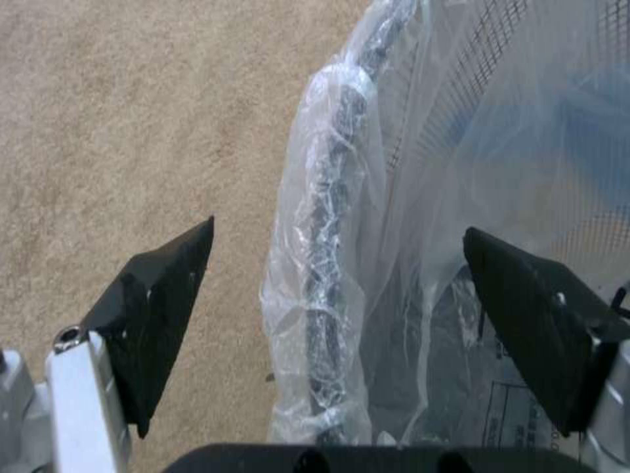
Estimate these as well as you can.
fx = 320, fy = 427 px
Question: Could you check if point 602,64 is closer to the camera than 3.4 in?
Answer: no

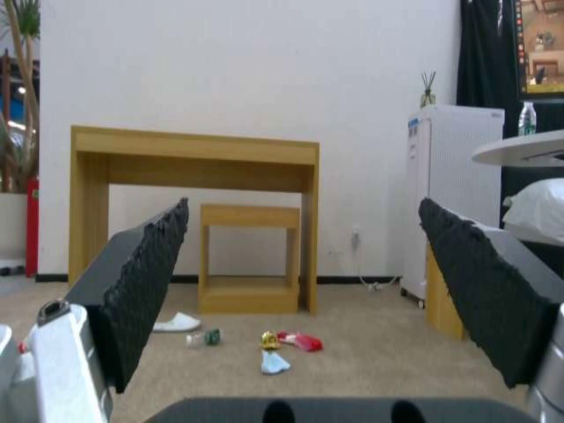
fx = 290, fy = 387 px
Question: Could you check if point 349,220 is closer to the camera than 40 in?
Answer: no

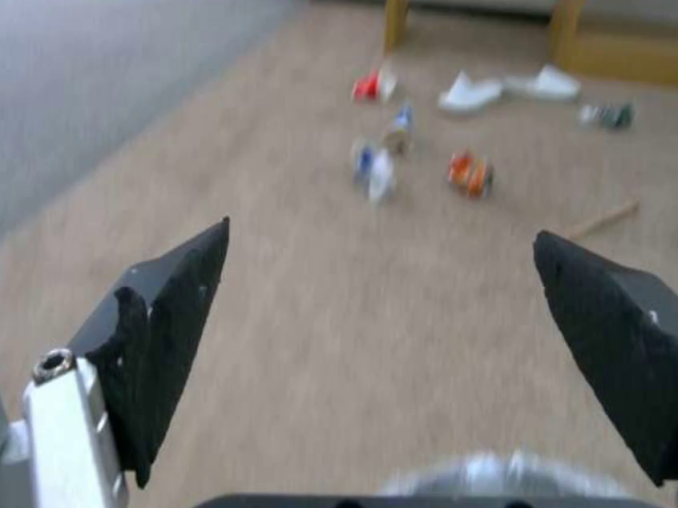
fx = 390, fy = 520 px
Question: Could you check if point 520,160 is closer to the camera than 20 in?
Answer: no

